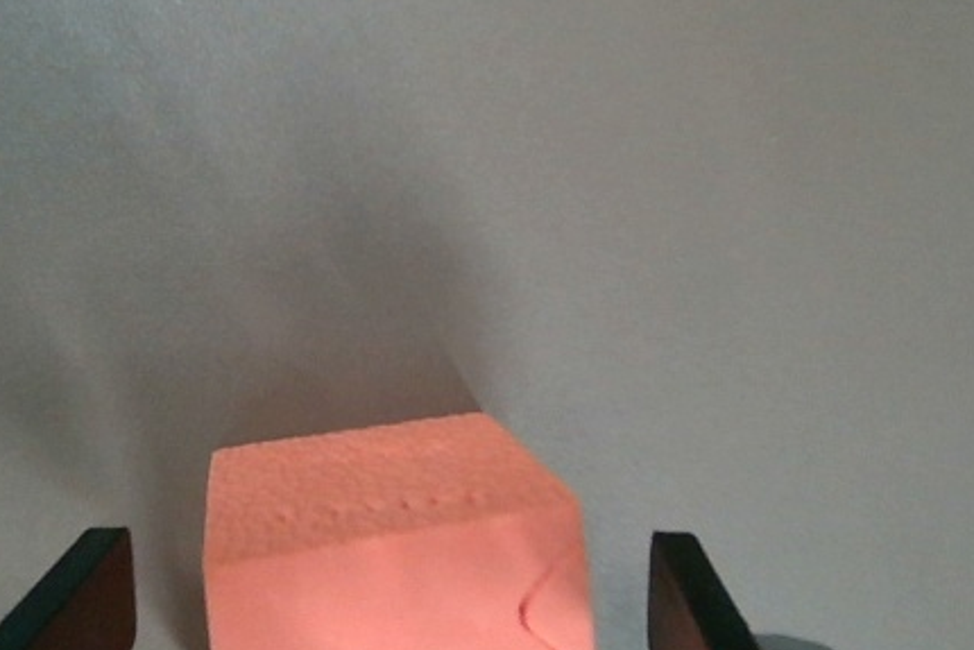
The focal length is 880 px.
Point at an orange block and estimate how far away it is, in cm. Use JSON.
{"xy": [402, 633], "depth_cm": 13.6}
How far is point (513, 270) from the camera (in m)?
0.197
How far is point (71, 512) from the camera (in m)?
0.180
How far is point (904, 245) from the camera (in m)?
0.220
